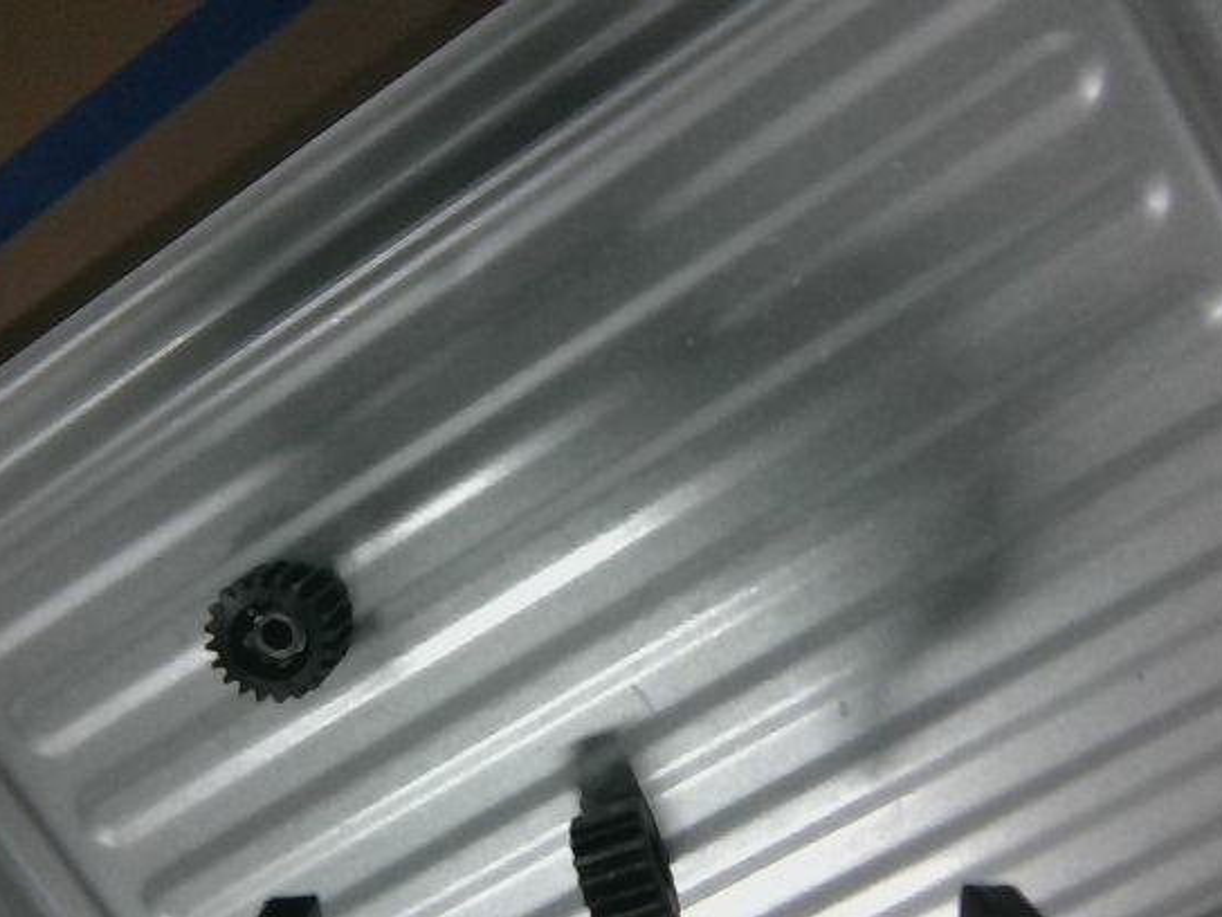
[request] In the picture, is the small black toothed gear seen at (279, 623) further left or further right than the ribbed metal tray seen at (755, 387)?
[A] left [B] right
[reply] [A]
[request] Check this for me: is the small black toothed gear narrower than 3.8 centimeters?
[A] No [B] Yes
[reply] [B]
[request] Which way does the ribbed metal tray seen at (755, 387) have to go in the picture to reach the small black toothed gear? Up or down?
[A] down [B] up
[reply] [A]
